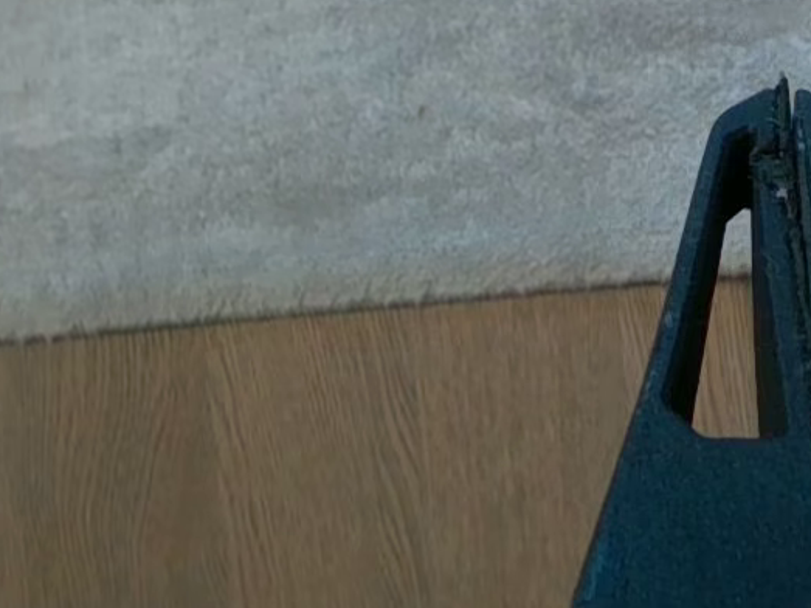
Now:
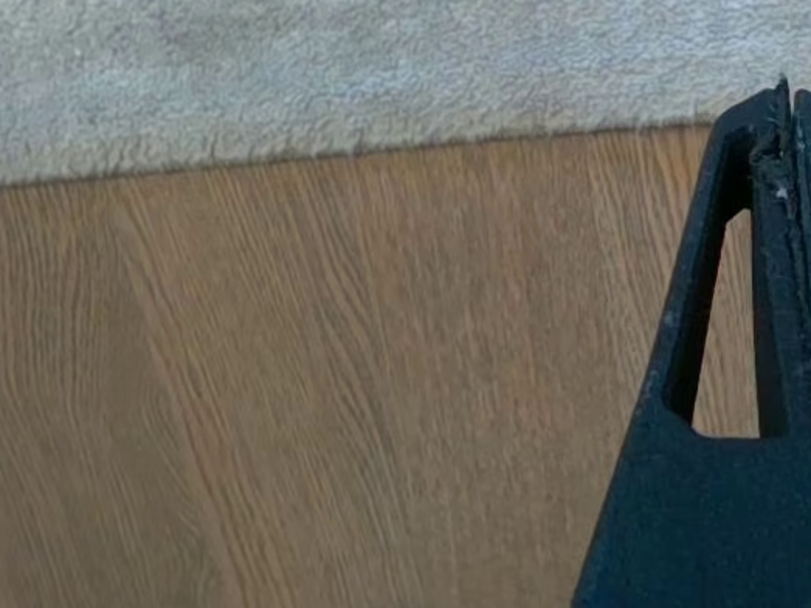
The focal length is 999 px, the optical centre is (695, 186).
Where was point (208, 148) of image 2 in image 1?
[298, 296]
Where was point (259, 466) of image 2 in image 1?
[301, 603]
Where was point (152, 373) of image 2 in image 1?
[217, 507]
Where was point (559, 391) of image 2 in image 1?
[584, 527]
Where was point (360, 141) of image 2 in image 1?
[427, 292]
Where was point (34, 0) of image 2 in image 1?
[175, 171]
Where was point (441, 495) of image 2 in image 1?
out of view
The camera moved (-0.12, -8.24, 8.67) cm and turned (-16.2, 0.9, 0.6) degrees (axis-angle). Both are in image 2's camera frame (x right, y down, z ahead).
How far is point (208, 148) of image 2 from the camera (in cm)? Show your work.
Same point in image 1: (298, 296)
Lens distortion: small
Corrected for the turn = (298, 296) rotated by (16.2, -0.9, -0.6) degrees = (276, 15)
Disparity in y = 15 - 148 = -133 px
Pixels from centre = 15 - 186 = -171 px
Depth = (focal length * move down - pixels from centre * move ahead) / disparity = (999 * (-8.24) - (-171) * 8.67) / (-133) = (-8231.76 - (-1482.57)) / (-133) = -6749.19 / (-133) = 50.7 cm
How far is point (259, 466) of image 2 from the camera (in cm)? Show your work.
Same point in image 1: (301, 603)
Lens distortion: small
Corrected for the turn = (301, 603) rotated by (16.2, -0.9, -0.6) degrees = (315, 304)
Disparity in y = 304 - 466 = -162 px
Pixels from centre = 304 - 186 = 118 px
Depth = (focal length * move down - pixels from centre * move ahead) / disparity = (999 * (-8.24) - 118 * 8.67) / (-162) = (-8231.76 - 1023.06) / (-162) = -9254.82 / (-162) = 57.1 cm
